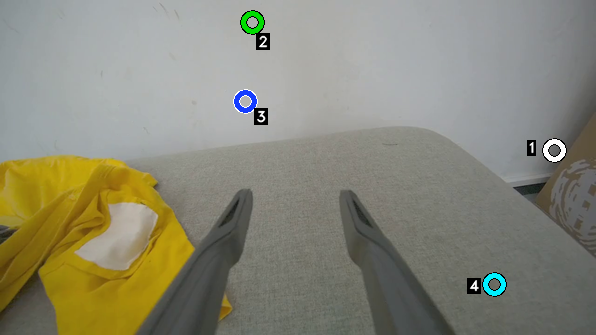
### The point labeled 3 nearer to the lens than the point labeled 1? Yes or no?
yes

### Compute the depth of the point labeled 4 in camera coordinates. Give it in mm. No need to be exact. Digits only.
161

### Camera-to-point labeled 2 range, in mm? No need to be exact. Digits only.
386

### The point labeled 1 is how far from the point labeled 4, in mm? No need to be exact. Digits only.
702

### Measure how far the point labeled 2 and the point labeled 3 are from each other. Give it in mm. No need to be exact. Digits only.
142

